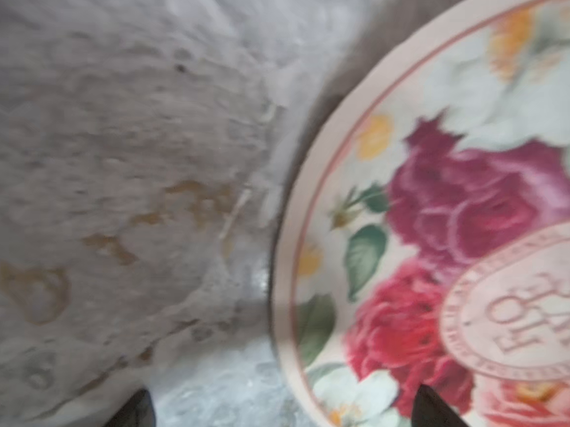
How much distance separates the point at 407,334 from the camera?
112 millimetres

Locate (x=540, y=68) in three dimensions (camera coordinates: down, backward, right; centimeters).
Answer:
(-3.6, -8.7, 6.7)

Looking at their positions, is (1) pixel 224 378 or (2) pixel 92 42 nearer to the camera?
(2) pixel 92 42

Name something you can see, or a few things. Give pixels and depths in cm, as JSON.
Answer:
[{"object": "marble table", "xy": [49, 141], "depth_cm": 7.1}, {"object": "blurred floral coaster", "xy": [536, 229], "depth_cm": 10.3}]

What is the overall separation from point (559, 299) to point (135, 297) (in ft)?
0.44

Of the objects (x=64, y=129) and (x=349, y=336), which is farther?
(x=349, y=336)

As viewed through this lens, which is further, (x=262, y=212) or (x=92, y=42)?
(x=262, y=212)

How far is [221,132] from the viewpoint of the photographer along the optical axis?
0.275 ft

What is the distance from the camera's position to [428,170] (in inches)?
3.77

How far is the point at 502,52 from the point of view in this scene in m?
0.09

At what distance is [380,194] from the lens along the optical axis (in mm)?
97

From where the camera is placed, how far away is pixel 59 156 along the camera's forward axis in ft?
0.24

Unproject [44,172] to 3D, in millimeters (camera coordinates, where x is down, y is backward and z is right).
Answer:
(-8, -72, -52)

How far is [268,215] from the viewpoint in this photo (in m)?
0.10

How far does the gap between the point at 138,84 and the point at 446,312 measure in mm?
112

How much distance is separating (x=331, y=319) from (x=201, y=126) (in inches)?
2.61

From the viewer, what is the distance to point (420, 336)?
0.371 ft

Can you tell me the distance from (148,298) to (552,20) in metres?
0.12
